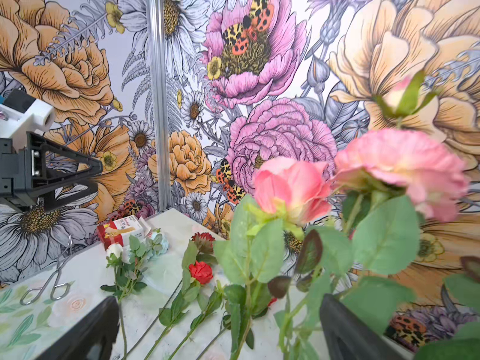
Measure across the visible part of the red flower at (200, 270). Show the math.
True span ≈ 6.7 cm
Endpoints: (192, 264), (210, 279)
Span in pixels = √((210 − 192)² + (279 − 264)²) = 23 px
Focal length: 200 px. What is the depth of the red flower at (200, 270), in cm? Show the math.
Distance from the camera = focal length × true span ÷ span in pixels = 200 × 6.7 ÷ 23 = 58.3 cm
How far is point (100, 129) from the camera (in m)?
0.650
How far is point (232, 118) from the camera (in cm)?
63.0
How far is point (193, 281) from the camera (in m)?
0.568
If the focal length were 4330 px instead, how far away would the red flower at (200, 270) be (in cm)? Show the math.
Distance from the camera = focal length × true span ÷ span in pixels = 4330 × 6.7 ÷ 23 = 1261.3 cm
